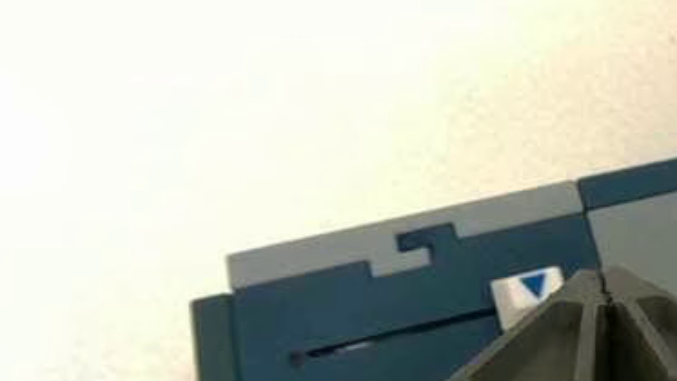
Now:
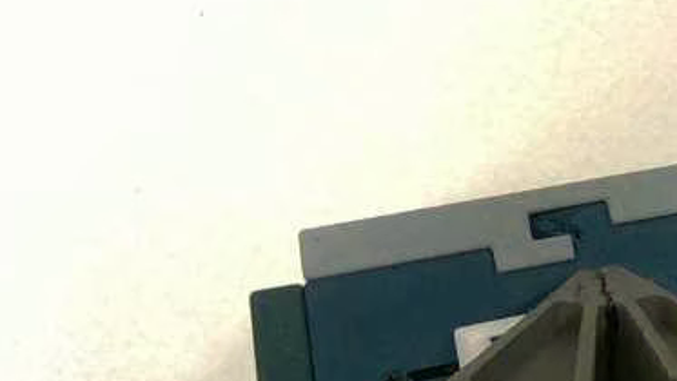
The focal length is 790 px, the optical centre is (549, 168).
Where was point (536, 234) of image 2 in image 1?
[401, 249]
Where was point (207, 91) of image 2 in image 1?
[167, 169]
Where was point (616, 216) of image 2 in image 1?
[461, 233]
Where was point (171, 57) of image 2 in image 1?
[137, 143]
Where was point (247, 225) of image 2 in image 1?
[200, 274]
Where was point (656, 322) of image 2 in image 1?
on the gripper
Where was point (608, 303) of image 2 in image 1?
on the gripper
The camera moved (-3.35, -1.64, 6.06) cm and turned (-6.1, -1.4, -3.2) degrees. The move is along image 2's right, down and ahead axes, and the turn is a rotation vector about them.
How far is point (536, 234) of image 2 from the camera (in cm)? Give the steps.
In image 1: (401, 249)
Lens distortion: small
Without the rotation = (401, 249) rotated by (6.1, 1.4, 3.2) degrees = (420, 157)
Shift in x = 420 - 536 = -116 px
Pixels from centre = 420 - 549 = -129 px
Depth = (focal length · move right - pixels from centre · move ahead) / shift = (790 · (-3.35) - (-129) · 6.06) / (-116) = (-2646.5 - (-781.74)) / (-116) = -1864.76 / (-116) = 16.1 cm
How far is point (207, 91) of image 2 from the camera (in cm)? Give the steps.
In image 1: (167, 169)
Lens distortion: small
Without the rotation = (167, 169) rotated by (6.1, 1.4, 3.2) degrees = (191, 64)
Shift in y = 64 - 91 = -27 px
Pixels from centre = 64 - 168 = -104 px
Depth = (focal length · move down - pixels from centre · move ahead) / shift = (790 · (-1.64) - (-104) · 6.06) / (-27) = (-1295.6 - (-630.24)) / (-27) = -665.36 / (-27) = 24.6 cm
